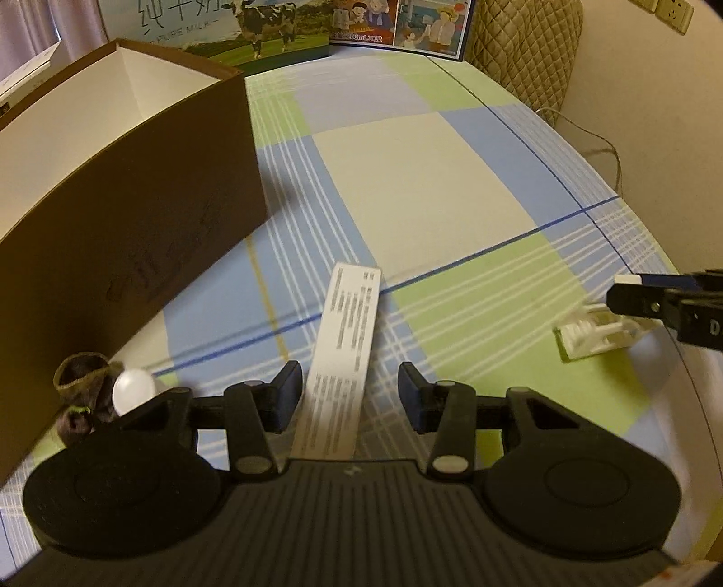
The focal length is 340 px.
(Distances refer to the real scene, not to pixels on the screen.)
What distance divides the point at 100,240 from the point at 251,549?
0.479ft

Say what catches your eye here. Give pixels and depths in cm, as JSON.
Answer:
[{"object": "long white carton", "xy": [344, 357], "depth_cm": 17.0}, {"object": "dark sock", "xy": [82, 384], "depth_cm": 12.0}, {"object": "brown box", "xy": [136, 202], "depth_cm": 12.9}]

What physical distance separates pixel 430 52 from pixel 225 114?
0.39 meters

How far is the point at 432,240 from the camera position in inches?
8.75

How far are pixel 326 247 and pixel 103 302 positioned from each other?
5.53 inches

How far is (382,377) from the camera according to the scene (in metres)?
0.17

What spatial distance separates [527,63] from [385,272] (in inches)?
25.71

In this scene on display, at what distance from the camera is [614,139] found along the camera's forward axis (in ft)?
1.83

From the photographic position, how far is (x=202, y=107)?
126 mm

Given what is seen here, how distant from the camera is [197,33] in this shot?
9.99 inches

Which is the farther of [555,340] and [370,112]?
[370,112]

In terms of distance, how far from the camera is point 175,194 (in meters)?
0.15

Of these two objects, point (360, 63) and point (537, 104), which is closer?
point (360, 63)

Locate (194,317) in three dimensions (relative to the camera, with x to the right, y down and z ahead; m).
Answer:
(-0.096, 0.018, 0.186)

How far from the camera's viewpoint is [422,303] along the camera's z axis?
199 mm

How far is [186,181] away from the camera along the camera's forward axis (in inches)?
5.79

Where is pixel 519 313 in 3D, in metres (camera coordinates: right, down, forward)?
(0.106, 0.016, 0.198)

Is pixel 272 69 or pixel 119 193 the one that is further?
pixel 272 69
